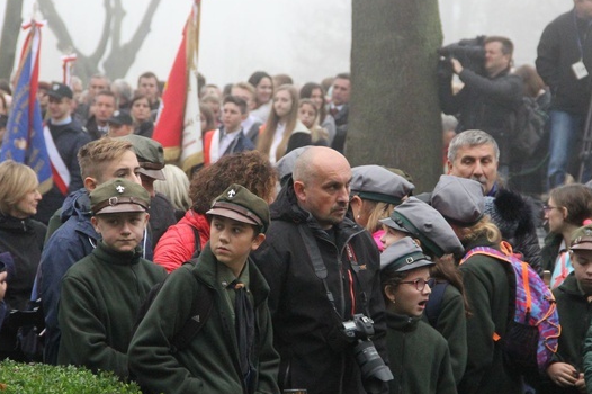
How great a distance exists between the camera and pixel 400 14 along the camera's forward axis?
18031 mm

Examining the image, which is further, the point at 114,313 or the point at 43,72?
the point at 43,72

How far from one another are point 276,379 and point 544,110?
1282cm

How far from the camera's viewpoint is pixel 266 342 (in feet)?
30.1

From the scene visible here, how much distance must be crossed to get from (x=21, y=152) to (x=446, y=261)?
9.75 metres

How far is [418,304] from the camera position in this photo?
10.3 meters

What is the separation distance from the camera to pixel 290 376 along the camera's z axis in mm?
9470

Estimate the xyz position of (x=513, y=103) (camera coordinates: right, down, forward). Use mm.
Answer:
(2025, -874, 20227)

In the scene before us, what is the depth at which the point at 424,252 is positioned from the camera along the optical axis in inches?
427

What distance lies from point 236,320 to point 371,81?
9434mm

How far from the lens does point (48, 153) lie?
811 inches

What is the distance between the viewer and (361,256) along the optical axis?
9791mm

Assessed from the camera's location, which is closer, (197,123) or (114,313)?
(114,313)

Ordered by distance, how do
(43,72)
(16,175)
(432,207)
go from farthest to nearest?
(43,72)
(16,175)
(432,207)

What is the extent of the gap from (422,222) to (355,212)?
0.81m

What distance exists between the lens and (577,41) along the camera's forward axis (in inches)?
828

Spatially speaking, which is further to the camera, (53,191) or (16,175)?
(53,191)

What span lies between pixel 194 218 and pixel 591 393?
2.37 meters

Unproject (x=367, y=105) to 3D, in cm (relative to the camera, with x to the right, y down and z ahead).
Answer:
(60, -77, 1824)

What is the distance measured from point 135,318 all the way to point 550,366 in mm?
3212

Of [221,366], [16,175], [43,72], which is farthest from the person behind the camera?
[43,72]

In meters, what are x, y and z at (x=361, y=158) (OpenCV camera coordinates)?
(0.55, -0.33, 18.26)

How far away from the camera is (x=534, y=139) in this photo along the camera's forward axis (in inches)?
827
